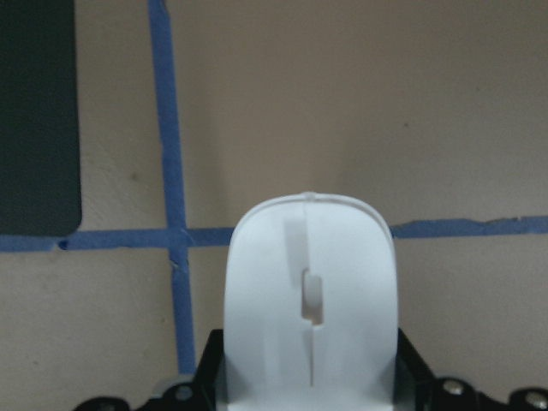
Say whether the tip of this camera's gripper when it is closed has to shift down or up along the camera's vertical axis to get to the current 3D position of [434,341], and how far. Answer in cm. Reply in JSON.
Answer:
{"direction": "down", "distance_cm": 2.1}

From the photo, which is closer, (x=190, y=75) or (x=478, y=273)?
(x=190, y=75)

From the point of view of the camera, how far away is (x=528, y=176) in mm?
217

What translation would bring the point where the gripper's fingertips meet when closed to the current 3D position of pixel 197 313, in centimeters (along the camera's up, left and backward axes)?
(-0.2, 5.5, -5.8)

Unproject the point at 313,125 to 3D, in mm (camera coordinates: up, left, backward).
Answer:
(41, -19, -204)

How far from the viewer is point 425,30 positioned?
0.200m

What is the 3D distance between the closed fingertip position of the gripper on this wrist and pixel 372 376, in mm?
33

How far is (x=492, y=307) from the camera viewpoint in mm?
229

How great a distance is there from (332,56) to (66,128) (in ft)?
0.448

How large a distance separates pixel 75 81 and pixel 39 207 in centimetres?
6.6

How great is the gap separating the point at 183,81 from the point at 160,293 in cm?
11.1

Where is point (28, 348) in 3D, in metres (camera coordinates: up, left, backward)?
(-0.078, 0.135, -0.216)

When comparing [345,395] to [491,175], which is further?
[491,175]

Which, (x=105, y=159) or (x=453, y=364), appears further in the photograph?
(x=453, y=364)

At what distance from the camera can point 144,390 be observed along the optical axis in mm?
224

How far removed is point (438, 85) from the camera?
20.5cm

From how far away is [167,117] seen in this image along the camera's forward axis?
0.199m

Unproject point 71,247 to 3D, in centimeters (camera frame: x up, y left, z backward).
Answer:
(-2.2, 10.6, -20.7)

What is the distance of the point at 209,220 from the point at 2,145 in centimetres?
10.7

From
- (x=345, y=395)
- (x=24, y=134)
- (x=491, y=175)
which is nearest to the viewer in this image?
(x=345, y=395)

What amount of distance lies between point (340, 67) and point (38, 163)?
158mm

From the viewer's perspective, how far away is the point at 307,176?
0.209m

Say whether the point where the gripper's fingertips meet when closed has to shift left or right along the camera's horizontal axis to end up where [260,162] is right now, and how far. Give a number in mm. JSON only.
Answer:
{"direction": "left", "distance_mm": 20}

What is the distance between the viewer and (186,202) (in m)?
0.207

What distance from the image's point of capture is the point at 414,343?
0.752 feet

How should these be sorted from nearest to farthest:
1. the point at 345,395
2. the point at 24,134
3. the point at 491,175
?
1. the point at 345,395
2. the point at 24,134
3. the point at 491,175

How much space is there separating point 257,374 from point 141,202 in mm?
111
